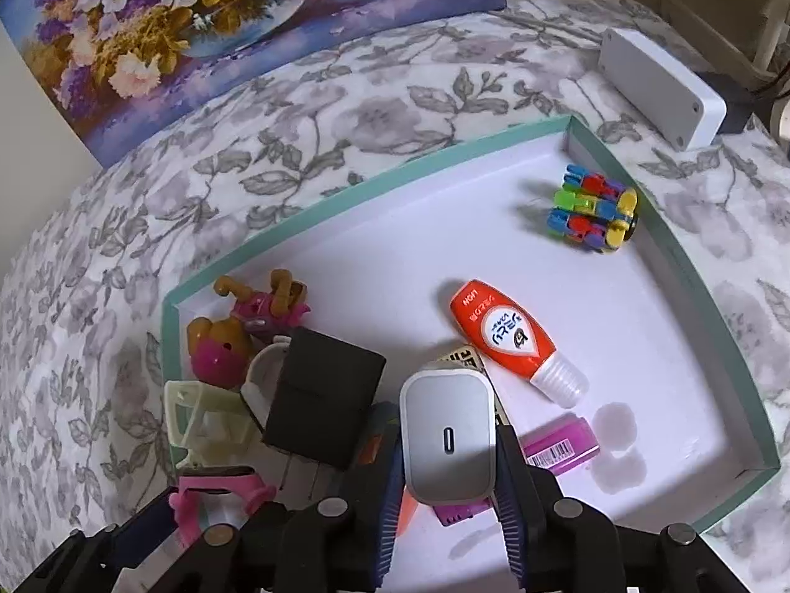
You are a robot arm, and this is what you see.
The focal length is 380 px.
After turning the picture upside down, would the white charger block at column 684, row 108 end up nearer the top edge than the orange tube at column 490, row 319?
(1) yes
(2) no
(2)
In a mirror-image copy of this photo, is the orange tube to the right or left of the white charger block at column 684, row 108?
(1) left
(2) right
(2)
If pixels are streamed from the bottom row upward, does the orange tube arrive after the white charger block at column 684, row 108?
(1) no
(2) yes
(1)
Suppose something hits the white charger block at column 684, row 108 on the side next to the orange tube. Does the white charger block at column 684, row 108 move right or left in the image?
(1) left
(2) right
(2)
